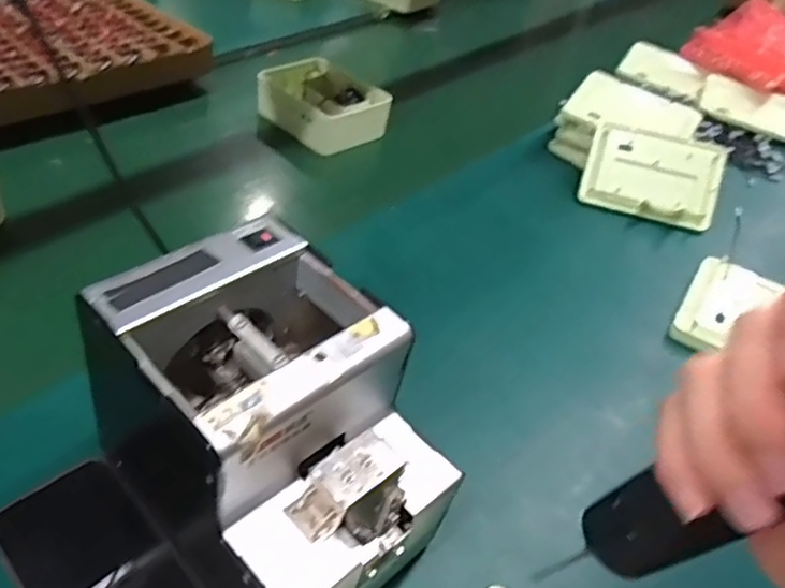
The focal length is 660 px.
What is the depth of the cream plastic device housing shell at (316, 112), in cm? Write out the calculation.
Edge pixels: (259, 72), (381, 137)
True span ≈ 17.0 cm
Span in the image = √((381 − 259)² + (137 − 72)²) = 138 px
Depth = focal length × true span / span in the image = 660 × 17.0 / 138 = 81.3 cm
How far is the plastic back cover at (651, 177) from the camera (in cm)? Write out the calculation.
Edge pixels: (586, 158), (719, 192)
True span ≈ 14.8 cm
Span in the image = √((719 − 586)² + (192 − 158)²) = 137 px
Depth = focal length × true span / span in the image = 660 × 14.8 / 137 = 71.3 cm
